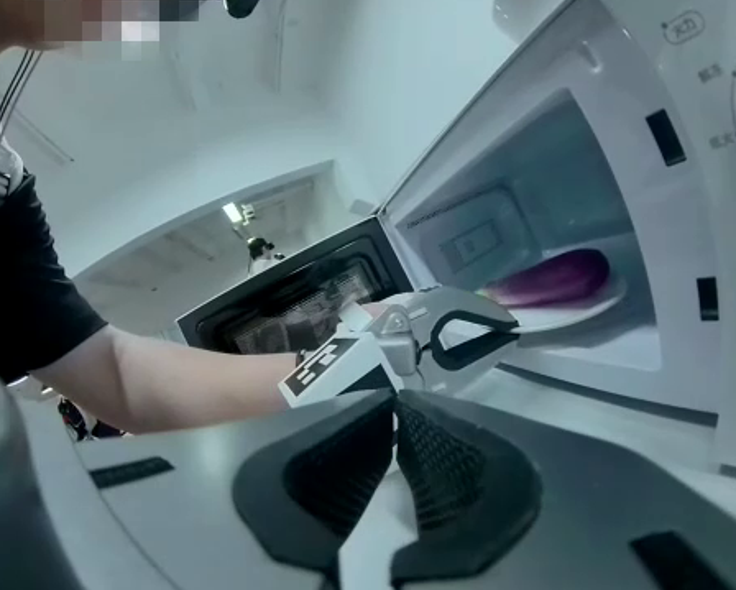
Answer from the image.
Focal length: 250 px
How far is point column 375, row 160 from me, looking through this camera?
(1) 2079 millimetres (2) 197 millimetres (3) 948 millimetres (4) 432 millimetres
1
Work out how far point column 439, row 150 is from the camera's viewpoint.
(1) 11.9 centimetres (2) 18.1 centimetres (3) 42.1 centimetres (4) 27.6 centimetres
2
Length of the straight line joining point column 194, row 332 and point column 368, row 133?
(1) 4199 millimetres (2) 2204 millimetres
2
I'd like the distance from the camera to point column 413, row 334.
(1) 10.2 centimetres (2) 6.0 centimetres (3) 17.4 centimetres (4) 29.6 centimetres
3
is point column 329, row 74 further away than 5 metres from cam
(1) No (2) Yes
1
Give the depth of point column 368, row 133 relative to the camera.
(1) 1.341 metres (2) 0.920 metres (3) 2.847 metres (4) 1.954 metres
4
